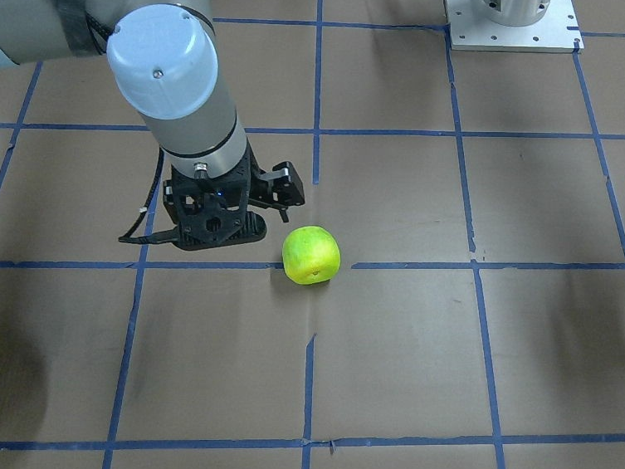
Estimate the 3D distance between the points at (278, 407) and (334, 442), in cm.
8.4
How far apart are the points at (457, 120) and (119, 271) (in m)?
0.587
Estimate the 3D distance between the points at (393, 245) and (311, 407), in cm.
25.8
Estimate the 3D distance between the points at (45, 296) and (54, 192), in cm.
17.4
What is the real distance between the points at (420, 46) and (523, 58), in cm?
19.3
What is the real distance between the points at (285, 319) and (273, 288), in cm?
5.1
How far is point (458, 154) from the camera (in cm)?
96.3
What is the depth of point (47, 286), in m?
0.819
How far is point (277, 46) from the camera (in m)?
1.054
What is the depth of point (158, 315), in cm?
80.5
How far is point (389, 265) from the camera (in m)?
0.860
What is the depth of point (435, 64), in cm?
105.4
